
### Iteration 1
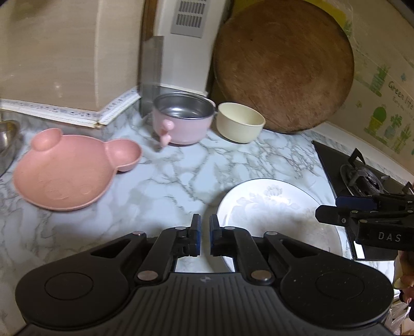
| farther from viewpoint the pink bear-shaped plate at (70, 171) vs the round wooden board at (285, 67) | the round wooden board |

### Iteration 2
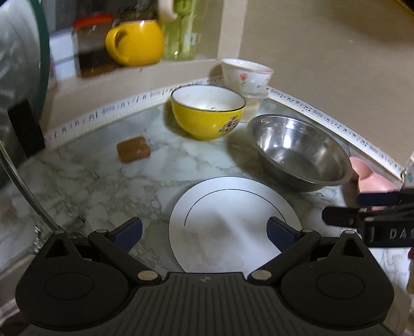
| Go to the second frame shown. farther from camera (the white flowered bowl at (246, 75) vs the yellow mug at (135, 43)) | the white flowered bowl |
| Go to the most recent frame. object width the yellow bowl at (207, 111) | 0.114 m |
